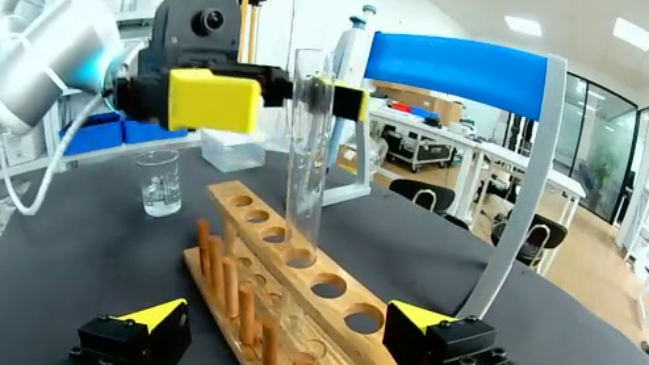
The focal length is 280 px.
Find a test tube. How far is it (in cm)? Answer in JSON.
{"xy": [312, 104], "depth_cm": 12.8}
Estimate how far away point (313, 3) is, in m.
2.27
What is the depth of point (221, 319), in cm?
20.7
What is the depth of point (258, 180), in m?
0.51
